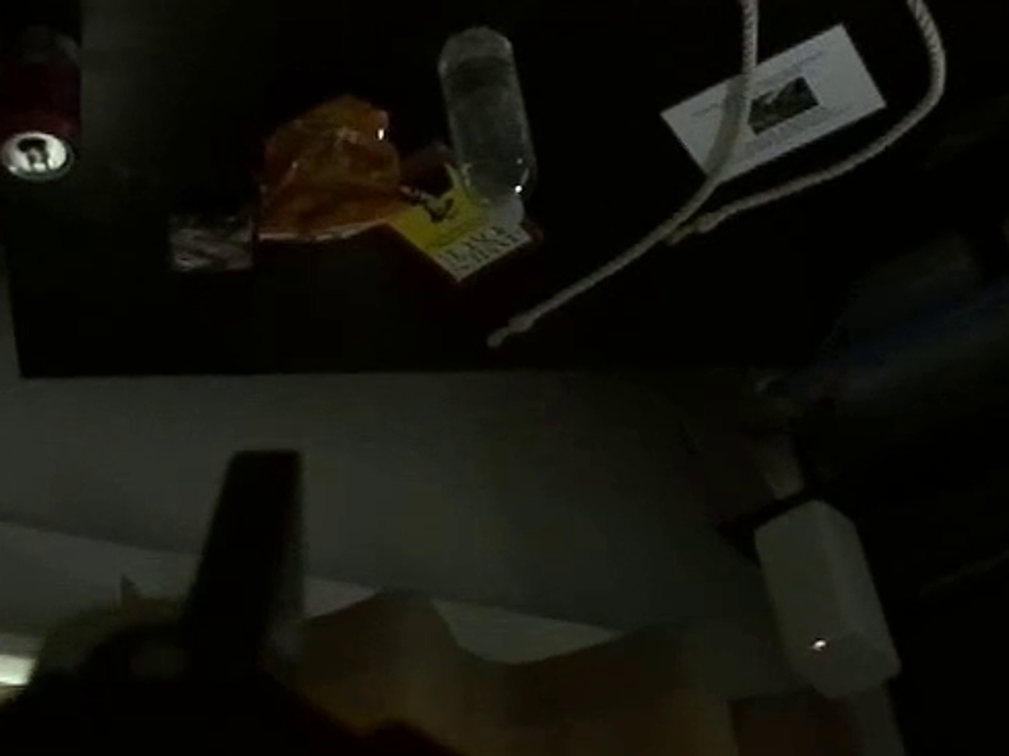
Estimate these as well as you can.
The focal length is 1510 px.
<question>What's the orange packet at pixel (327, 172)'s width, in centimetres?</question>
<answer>I'd say 12.5 centimetres.</answer>
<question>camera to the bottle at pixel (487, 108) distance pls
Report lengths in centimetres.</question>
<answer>Close to 124.9 centimetres.</answer>
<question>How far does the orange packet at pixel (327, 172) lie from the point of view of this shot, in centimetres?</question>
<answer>It's roughly 127.7 centimetres from the lens.</answer>
